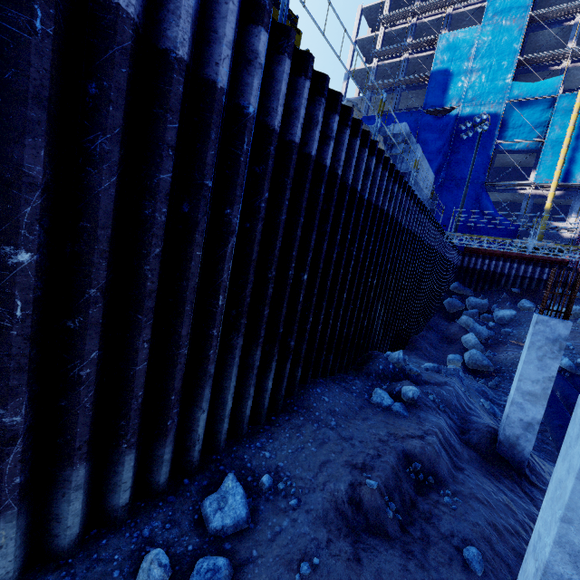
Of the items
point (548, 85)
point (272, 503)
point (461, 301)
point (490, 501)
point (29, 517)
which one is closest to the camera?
point (29, 517)

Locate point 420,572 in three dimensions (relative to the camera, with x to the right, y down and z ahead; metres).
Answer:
(1.70, 3.69, 3.79)

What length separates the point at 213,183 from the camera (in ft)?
11.3

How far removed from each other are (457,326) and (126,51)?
21.4 m

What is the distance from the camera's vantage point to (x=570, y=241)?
27797mm

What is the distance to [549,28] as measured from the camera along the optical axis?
28859mm

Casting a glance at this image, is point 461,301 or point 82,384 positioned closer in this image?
point 82,384

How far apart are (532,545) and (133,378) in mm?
4697

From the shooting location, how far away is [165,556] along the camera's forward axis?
2.95 m

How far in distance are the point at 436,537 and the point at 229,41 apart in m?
7.14

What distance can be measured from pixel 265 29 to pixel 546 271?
28.3 metres

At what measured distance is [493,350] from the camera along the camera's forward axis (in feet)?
58.6

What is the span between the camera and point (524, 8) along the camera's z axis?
28.4 m

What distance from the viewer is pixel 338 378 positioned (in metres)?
7.74

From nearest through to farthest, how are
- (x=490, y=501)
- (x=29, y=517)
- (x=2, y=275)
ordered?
1. (x=2, y=275)
2. (x=29, y=517)
3. (x=490, y=501)

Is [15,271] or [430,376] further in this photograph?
[430,376]

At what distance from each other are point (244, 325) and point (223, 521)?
2435 millimetres

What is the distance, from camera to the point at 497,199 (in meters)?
33.8

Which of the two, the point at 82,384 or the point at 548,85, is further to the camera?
the point at 548,85

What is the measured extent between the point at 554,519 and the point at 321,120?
5725 millimetres

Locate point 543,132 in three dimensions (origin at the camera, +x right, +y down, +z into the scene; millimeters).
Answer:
(24552, -15241, 28109)

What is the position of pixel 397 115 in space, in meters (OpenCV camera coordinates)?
(13.02, -21.15, 35.16)

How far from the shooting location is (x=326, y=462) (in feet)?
15.5
